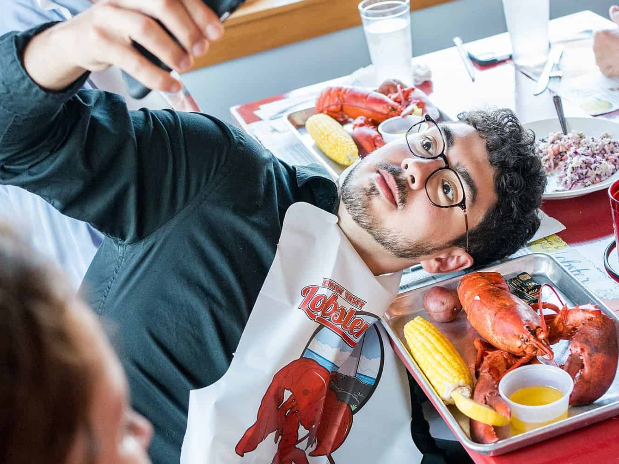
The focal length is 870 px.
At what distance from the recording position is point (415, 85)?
7.72ft

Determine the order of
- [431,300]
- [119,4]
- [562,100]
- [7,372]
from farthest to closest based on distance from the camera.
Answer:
[562,100]
[431,300]
[119,4]
[7,372]

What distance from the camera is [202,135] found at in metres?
1.47

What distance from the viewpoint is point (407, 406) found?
4.88 feet

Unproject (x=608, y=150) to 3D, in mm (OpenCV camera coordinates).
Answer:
(614, -168, 1754)

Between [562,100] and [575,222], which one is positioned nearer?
[575,222]

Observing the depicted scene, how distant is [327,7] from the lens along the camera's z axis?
3313 mm

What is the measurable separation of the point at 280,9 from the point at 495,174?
191 cm

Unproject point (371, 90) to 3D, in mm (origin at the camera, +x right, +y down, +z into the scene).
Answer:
(158, -360, 2196)

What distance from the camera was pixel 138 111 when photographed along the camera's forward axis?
1.43 m

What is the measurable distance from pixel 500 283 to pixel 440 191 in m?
0.22

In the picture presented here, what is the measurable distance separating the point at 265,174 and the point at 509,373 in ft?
1.95

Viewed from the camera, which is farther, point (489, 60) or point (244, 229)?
point (489, 60)

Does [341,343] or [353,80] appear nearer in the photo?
[341,343]

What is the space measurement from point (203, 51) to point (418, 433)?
81cm

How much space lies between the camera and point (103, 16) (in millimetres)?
1031

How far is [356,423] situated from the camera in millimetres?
1474

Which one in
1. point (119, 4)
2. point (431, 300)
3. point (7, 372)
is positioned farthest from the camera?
point (431, 300)

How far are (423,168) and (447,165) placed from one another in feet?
0.16

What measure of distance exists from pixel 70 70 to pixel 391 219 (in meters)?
0.64

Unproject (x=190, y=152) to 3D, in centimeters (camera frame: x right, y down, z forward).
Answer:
(-20, -13, 145)

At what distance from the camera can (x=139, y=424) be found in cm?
83

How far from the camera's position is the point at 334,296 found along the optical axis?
1.50m
